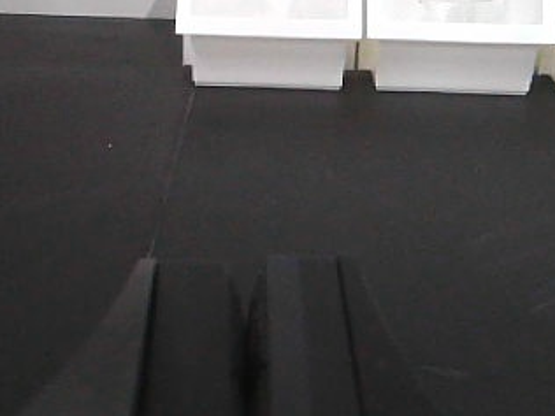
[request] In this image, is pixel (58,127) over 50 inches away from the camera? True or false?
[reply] false
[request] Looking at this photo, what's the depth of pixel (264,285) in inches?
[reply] about 4.3 inches
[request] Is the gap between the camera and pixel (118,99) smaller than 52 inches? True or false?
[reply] true
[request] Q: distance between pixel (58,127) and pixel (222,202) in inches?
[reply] about 6.6 inches
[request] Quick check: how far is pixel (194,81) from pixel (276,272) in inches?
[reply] about 25.2 inches
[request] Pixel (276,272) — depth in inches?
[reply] about 4.4 inches
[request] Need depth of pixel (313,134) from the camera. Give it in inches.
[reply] about 25.5 inches
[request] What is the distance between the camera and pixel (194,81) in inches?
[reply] about 29.0 inches
